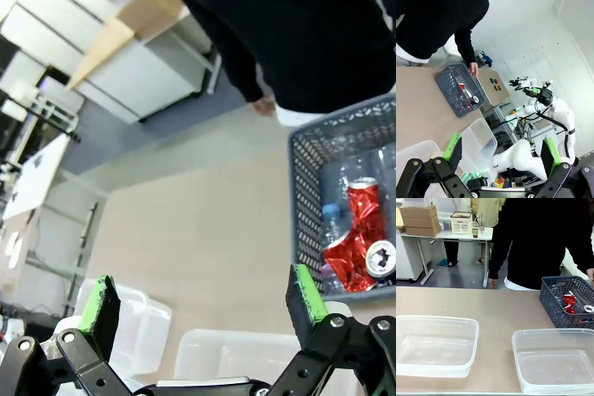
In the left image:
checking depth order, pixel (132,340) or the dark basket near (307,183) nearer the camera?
The dark basket near (307,183).
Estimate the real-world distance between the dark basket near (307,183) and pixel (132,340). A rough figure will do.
0.6 m.
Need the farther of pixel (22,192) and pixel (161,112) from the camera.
Pixel (161,112).
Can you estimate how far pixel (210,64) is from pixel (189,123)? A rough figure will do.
0.6 m.
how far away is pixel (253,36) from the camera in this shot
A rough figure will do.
0.6 m.
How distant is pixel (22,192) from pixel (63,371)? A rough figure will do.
2.6 m.
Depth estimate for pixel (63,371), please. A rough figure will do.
0.1 m.
